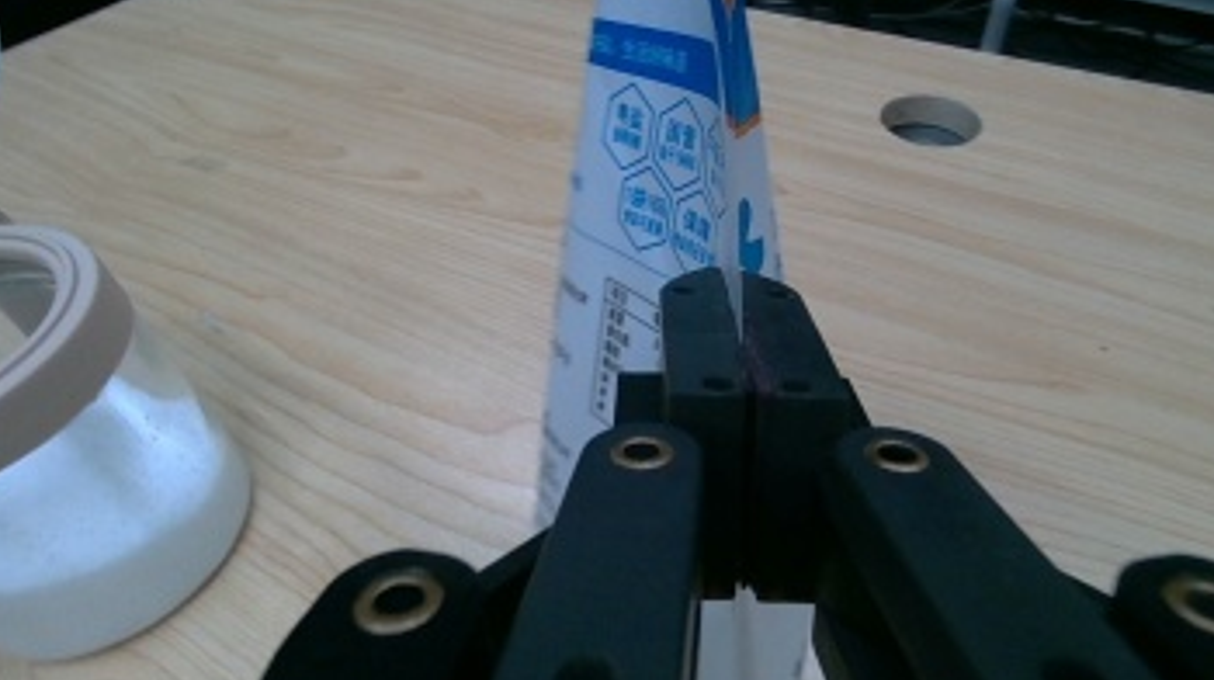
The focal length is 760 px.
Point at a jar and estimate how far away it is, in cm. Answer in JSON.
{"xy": [88, 473], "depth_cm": 17.9}
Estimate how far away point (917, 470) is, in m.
0.07
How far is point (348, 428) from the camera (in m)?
0.26
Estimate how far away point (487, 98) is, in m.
0.42
